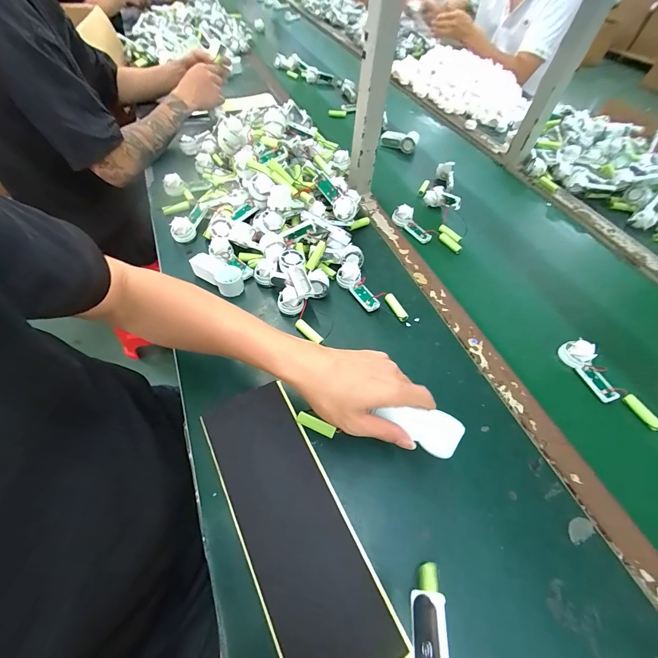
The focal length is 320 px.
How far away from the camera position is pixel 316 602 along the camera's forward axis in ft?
0.990

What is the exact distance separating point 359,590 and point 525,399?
31.3 centimetres

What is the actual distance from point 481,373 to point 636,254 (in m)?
0.469

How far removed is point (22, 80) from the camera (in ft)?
1.842

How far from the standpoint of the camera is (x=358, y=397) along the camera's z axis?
305mm

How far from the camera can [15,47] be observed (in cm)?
54.7

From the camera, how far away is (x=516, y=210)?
2.313ft

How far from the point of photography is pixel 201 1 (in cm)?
138.2

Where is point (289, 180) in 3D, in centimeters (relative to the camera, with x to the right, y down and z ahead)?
(-7.1, -26.6, 56.7)

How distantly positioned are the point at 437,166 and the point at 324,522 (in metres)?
0.789

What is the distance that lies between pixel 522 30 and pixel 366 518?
1.579 metres

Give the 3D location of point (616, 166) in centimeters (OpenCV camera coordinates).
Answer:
(61.9, -34.9, 68.1)

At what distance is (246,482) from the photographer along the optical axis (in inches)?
14.22

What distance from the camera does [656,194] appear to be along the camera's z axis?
0.650 meters

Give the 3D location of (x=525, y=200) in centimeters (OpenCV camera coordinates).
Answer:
(44.9, -29.4, 72.2)

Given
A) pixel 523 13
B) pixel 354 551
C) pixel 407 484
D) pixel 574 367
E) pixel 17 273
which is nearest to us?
pixel 17 273

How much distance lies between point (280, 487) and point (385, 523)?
0.407ft

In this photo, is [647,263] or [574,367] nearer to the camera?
[574,367]

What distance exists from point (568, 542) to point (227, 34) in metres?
1.971

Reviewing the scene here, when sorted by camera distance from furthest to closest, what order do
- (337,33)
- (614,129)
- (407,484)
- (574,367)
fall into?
(337,33) → (614,129) → (574,367) → (407,484)

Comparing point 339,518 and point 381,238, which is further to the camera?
point 381,238

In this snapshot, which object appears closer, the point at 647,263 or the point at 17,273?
the point at 17,273

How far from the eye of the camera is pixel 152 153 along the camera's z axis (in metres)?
0.748
